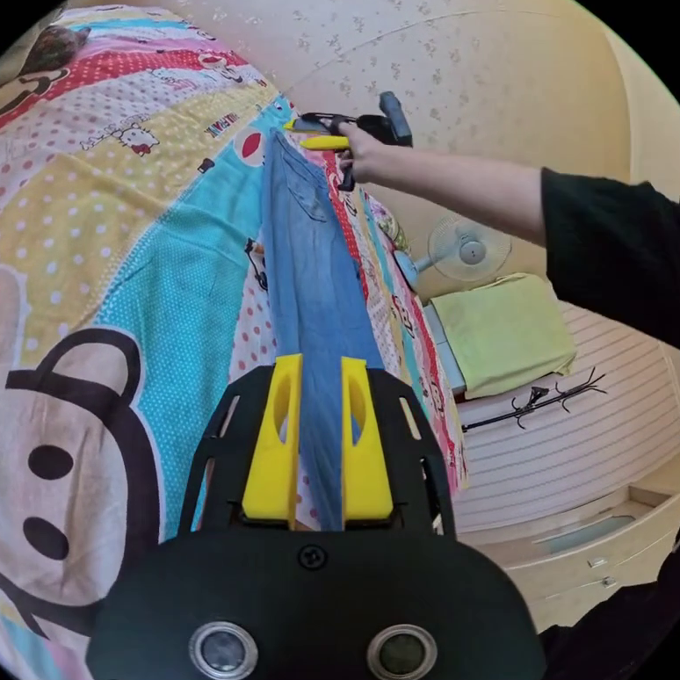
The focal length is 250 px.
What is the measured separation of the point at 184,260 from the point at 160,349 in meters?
0.08

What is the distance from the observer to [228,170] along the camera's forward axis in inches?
10.93

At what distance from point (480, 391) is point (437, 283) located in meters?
0.92

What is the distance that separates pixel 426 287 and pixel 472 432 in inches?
49.89

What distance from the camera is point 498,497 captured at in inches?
60.82

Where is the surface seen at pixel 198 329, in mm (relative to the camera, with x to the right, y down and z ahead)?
(-107, -10, 171)

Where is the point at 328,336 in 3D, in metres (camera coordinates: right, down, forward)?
(-0.016, -0.005, 0.339)

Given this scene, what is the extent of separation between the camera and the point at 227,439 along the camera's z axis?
0.244 feet

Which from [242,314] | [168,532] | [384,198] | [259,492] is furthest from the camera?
[384,198]

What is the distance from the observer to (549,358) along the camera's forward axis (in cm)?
151.0

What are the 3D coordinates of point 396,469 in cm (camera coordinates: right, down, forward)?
(1.8, 4.0, 6.9)

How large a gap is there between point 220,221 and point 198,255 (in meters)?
0.07

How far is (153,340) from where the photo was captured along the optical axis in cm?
13.5

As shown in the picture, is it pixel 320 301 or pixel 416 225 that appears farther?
pixel 416 225

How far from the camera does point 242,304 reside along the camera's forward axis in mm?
226

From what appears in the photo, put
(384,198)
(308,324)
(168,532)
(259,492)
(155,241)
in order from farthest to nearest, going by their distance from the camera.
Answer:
(384,198) > (308,324) > (155,241) > (168,532) > (259,492)

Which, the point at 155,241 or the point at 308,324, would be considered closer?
the point at 155,241

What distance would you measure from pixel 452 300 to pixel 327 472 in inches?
80.85

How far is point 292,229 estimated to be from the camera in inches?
14.28

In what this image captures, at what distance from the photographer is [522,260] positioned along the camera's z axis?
1725mm

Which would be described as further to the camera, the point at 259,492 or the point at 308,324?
the point at 308,324

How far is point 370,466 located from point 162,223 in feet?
0.77

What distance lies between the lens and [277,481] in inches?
2.52
